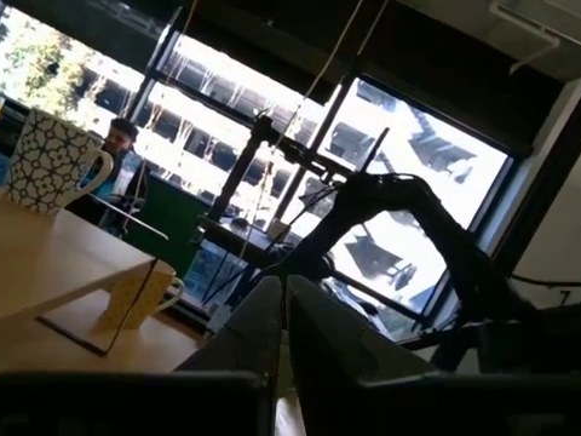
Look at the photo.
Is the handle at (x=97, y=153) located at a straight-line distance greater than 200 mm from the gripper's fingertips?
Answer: yes
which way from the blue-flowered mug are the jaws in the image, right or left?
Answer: right
